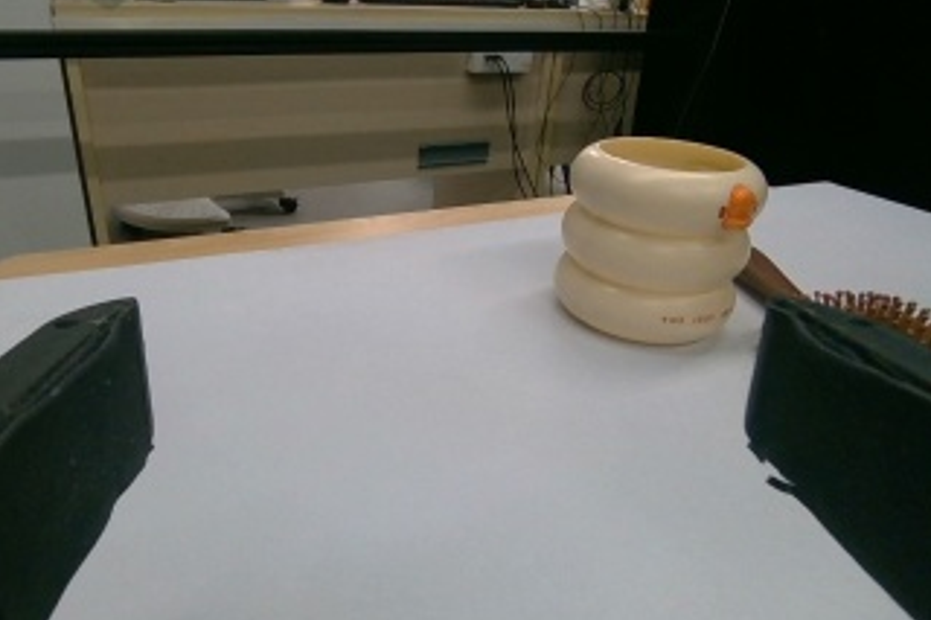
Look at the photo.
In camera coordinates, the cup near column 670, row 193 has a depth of 33.7 cm.
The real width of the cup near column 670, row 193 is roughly 10.3 cm.
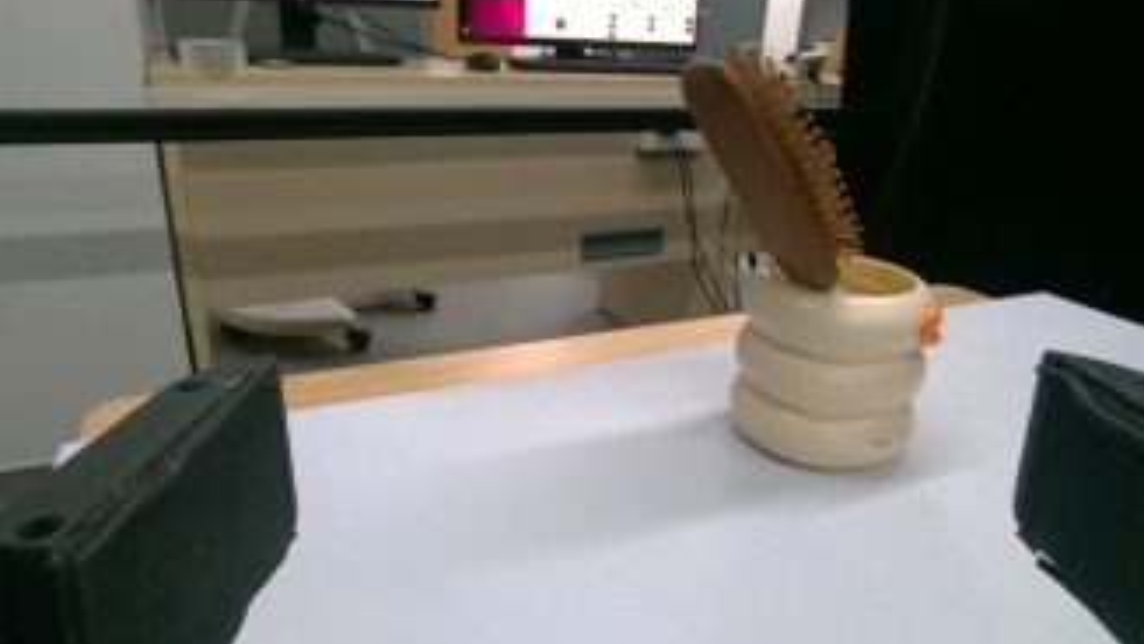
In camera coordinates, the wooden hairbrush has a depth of 33.5 cm.
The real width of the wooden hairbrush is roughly 4.6 cm.
